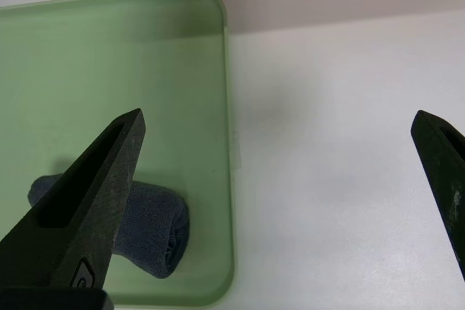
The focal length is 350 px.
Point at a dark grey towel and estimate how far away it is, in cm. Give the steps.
Pixel: (150, 241)
Opposite edges: (143, 269), (166, 188)
Span in the image = sqrt((166 - 143)**2 + (269 - 188)**2) = 84 px
True span ~ 6.1 cm
Depth = focal length * true span / span in the image = 350 * 6.1 / 84 = 25.4 cm
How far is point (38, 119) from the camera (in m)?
0.324
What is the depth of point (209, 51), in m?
0.304
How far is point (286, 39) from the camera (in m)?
0.296
